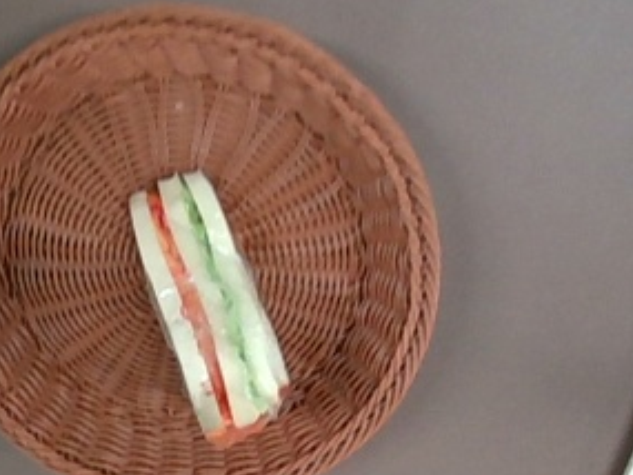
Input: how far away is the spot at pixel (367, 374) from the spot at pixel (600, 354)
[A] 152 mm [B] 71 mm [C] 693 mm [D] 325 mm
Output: A
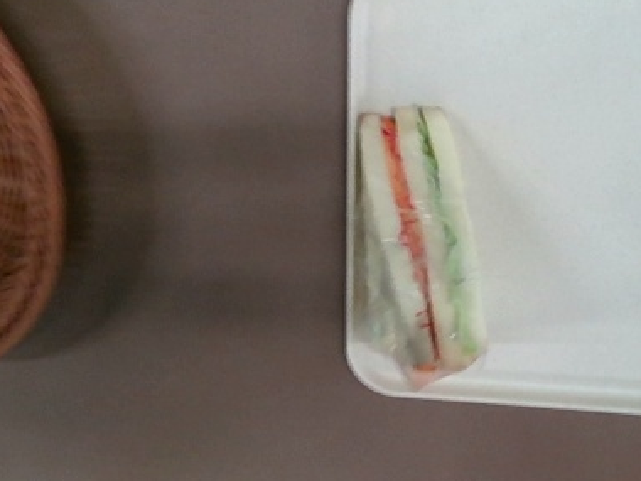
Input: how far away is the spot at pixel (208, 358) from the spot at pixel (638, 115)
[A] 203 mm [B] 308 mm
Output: B
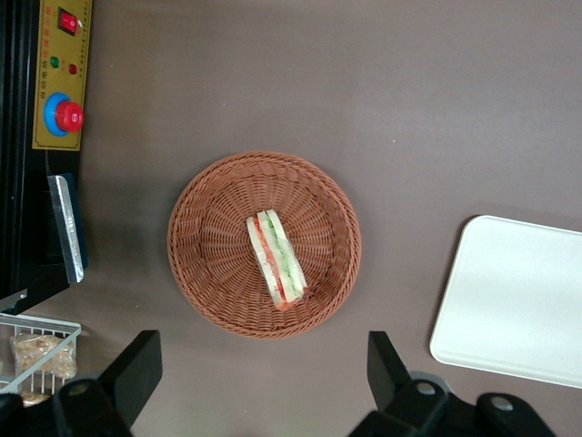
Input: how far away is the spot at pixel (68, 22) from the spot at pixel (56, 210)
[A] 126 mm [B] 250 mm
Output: B
